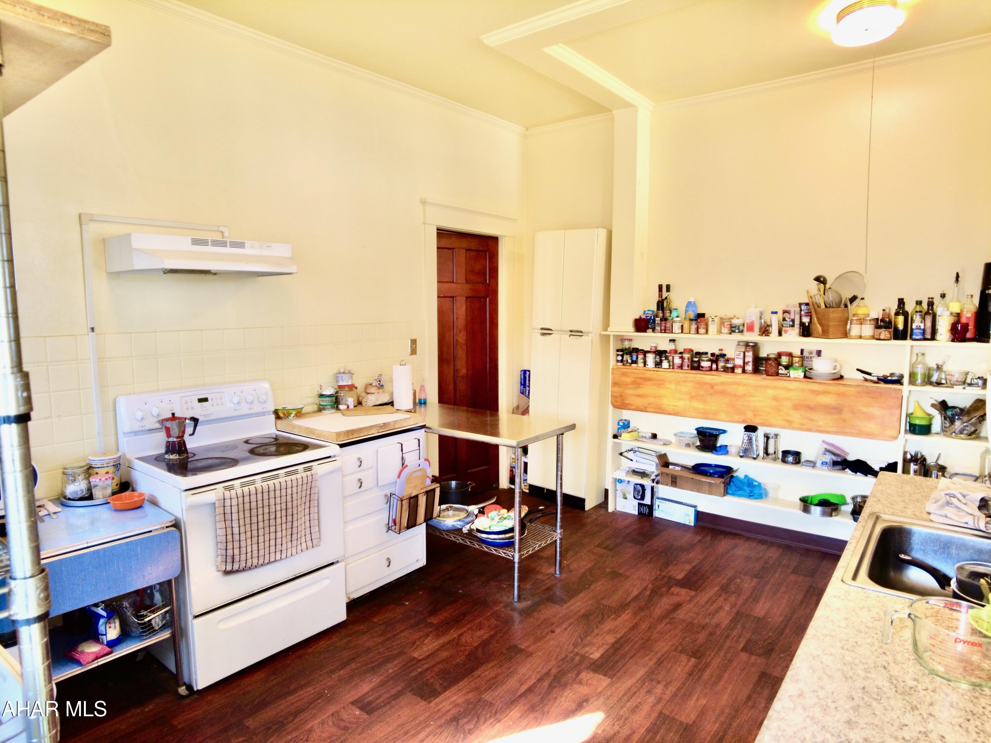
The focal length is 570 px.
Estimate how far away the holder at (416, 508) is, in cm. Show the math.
Edges: (388, 515), (438, 502)
Real size ≈ 30.7 cm
Size in pixels = √((438 − 388)² + (515 − 502)²) = 52 px
Depth = focal length × real size ÷ size in pixels = 570 × 30.7 ÷ 52 = 336.5 cm
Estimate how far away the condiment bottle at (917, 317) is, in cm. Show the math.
Edges: (917, 300), (917, 340)
Real size ≈ 23.7 cm
Size in pixels = 340 − 300 = 40 px
Depth = focal length × real size ÷ size in pixels = 570 × 23.7 ÷ 40 = 337.7 cm
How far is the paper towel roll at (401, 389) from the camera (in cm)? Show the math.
Edges: (403, 363), (403, 410)
Real size ≈ 32.6 cm
Size in pixels = 410 − 363 = 47 px
Depth = focal length × real size ÷ size in pixels = 570 × 32.6 ÷ 47 = 395.4 cm
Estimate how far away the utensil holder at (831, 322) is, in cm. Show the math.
Edges: (811, 320), (848, 320)
Real size ≈ 22.8 cm
Size in pixels = 848 − 811 = 37 px
Depth = focal length × real size ÷ size in pixels = 570 × 22.8 ÷ 37 = 351.2 cm
